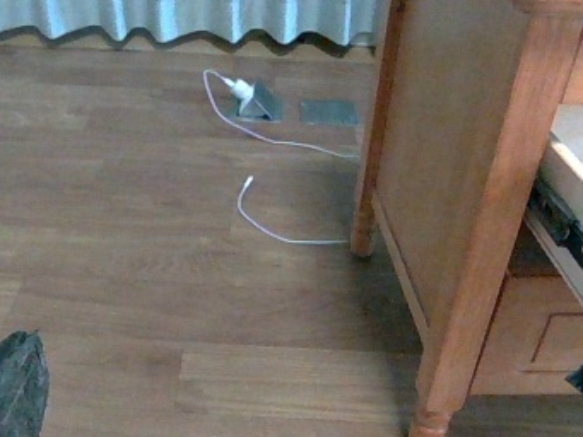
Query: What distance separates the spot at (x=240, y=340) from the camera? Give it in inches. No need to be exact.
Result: It's roughly 34 inches from the lens.
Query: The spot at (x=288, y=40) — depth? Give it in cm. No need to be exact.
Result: About 174 centimeters.
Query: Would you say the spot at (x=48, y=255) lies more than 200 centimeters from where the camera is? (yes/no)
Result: No
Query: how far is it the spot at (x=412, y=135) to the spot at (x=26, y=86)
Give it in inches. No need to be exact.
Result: Close to 42 inches.
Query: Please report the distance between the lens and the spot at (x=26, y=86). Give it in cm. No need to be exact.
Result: Around 150 centimeters.
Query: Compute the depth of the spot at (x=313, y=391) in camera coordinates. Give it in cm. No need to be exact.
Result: Around 81 centimeters.
